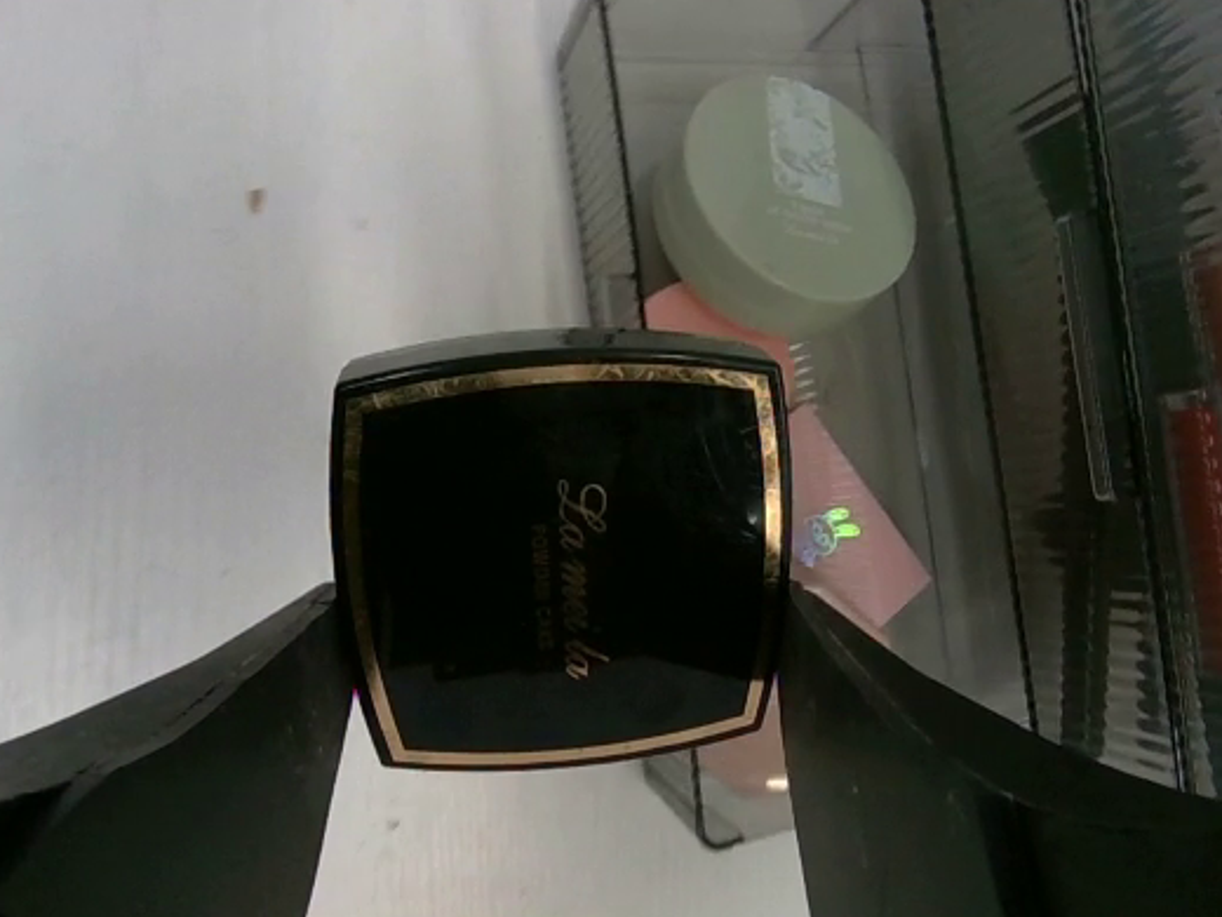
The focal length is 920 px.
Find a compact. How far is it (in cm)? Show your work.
Pixel: (562, 501)
Endpoints: (336, 558), (789, 538)
Apparent span = sqrt((789 - 336)**2 + (558 - 538)**2) = 453 px
Physical span ~ 6.3 cm
Depth = focal length * physical span / apparent span = 920 * 6.3 / 453 = 12.8 cm
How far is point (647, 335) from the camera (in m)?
0.126
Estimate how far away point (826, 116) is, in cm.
26.6
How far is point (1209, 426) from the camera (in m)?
0.196
